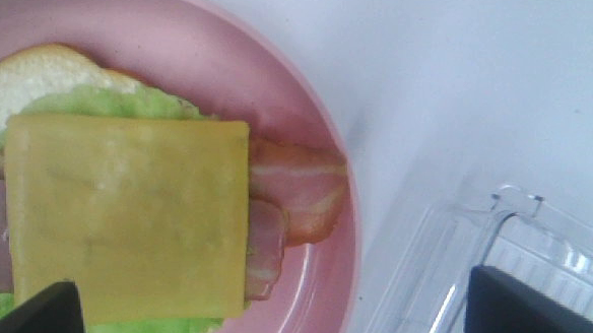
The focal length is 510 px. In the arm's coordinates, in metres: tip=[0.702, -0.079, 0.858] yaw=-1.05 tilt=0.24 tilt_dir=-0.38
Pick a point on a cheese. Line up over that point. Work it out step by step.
Cheese: pixel (126, 215)
Where the gripper would land: (224, 214)
Gap right in the picture: about -0.037 m
Gap up in the picture: about 0.002 m
Picture right, in the arm's axes = (cos(yaw), sin(yaw)) = (cos(-1.05), sin(-1.05)) = (0.498, -0.867)
Picture up, in the arm's axes = (-sin(yaw), cos(yaw)) = (0.867, 0.498)
Move = gap right * picture right + gap up * picture up = -0.037 * (0.498, -0.867) + 0.002 * (0.867, 0.498) = (-0.017, 0.033) m
Target = tip + move = (0.702, -0.079) + (-0.017, 0.033) = (0.685, -0.046) m
Distance to move = sqrt((-0.017)^2 + 0.033^2) = 0.037 m
Lined up before the move (within 0.02 m)? 0.037 >= 0.02, so no
